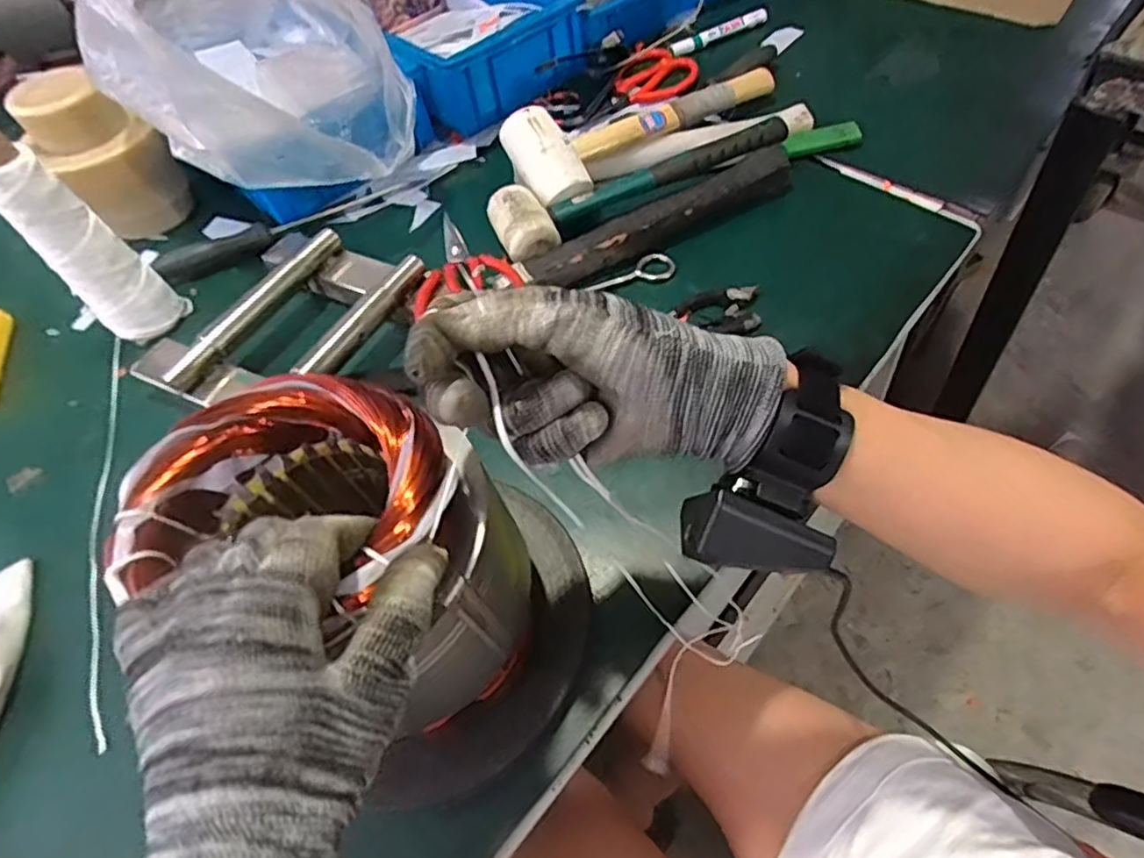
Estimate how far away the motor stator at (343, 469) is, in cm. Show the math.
Endpoints: (129, 468), (524, 646)
Actual size ≈ 21.5 cm
Size in the image = √((524 - 129)² + (646 - 468)²) = 433 px
Focal length ≈ 660 px
Depth = focal length × actual size / size in the image = 660 × 21.5 / 433 = 32.8 cm
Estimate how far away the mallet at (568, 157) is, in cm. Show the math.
Endpoints: (511, 166), (773, 74)
Actual size ≈ 26.7 cm
Size in the image = √((773 - 511)² + (166 - 74)²) = 278 px
Depth = focal length × actual size / size in the image = 660 × 26.7 / 278 = 63.4 cm
